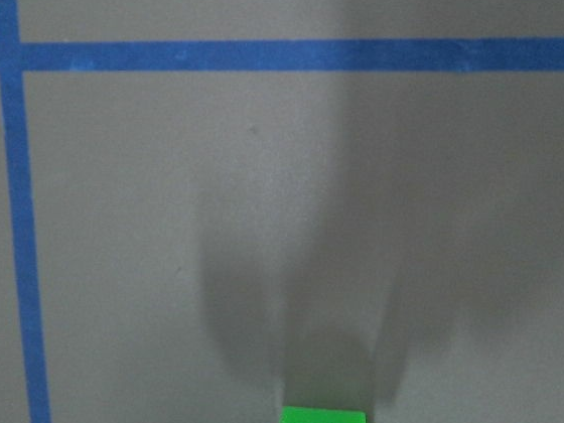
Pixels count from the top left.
The camera sees pixel (359, 257) at a depth of 6.5in.
In this photo, of pixel (49, 414) and pixel (285, 89), the one closer to the camera is pixel (285, 89).
Measured from the camera, pixel (388, 379) is 6.8in away.
The estimated depth of pixel (182, 336) from the camera is 7.2in.
Looking through the camera, pixel (160, 371) is about 7.3in away.
